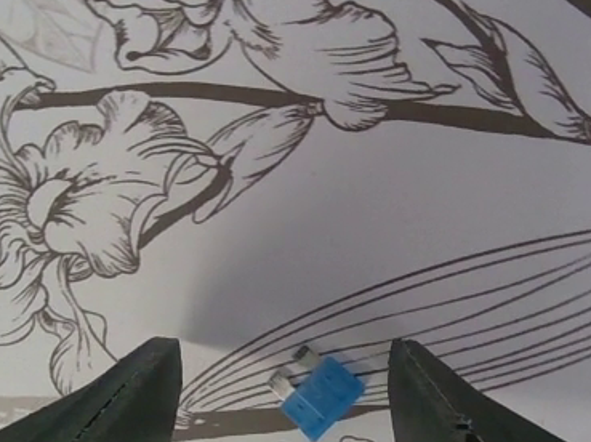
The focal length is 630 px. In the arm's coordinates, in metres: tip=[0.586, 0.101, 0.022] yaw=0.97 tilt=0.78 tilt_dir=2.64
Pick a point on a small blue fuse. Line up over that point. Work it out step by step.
Small blue fuse: at (314, 402)
Spot straight below the gripper: (271, 345)
Offset right in the image ≈ 0.011 m
Offset up in the image ≈ -0.013 m
Image right, in the arm's axes = (cos(yaw), sin(yaw)) = (cos(0.97), sin(0.97)) = (0.565, 0.825)
Image up, in the arm's axes = (-sin(yaw), cos(yaw)) = (-0.825, 0.565)
Move = offset right × image right + offset up × image up = 0.011 × (0.565, 0.825) + (-0.013) × (-0.825, 0.565) = (0.017, 0.002) m
New position = tip + move = (0.586, 0.101) + (0.017, 0.002) = (0.603, 0.103) m
Distance to move = √(0.017² + 0.002²) = 0.017 m
Already lined up (within 0.02 m)? 0.017 < 0.02, so yes
